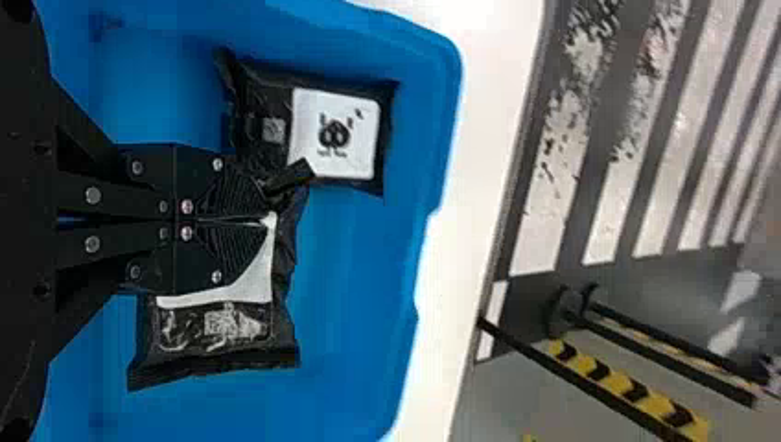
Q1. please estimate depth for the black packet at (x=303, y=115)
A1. 25.6 cm

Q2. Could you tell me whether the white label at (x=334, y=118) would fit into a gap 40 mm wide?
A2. no

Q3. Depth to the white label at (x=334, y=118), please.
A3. 26.9 cm

